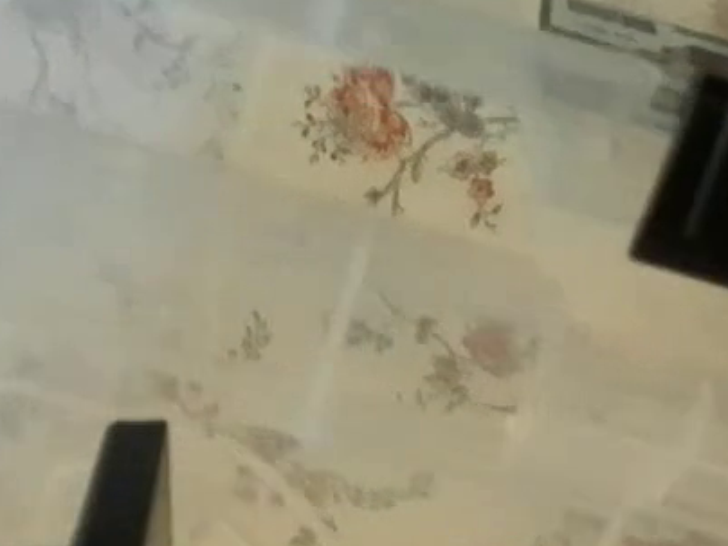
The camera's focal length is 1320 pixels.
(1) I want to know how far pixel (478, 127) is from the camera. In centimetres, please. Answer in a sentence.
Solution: Seen from the camera, pixel (478, 127) lies at a depth of 49.0 cm.
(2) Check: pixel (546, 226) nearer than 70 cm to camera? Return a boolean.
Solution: True
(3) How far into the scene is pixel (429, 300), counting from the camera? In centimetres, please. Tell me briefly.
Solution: Along the camera's viewing axis, pixel (429, 300) is 52.8 cm out.
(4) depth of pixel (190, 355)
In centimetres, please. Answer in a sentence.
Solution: From the look of it, pixel (190, 355) is 55.6 cm from the camera.
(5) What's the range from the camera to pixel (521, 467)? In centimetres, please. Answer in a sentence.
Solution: From where the picture was taken, pixel (521, 467) is about 56.0 cm away.
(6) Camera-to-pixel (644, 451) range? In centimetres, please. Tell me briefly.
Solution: The range from the camera to pixel (644, 451) is 54.7 cm.
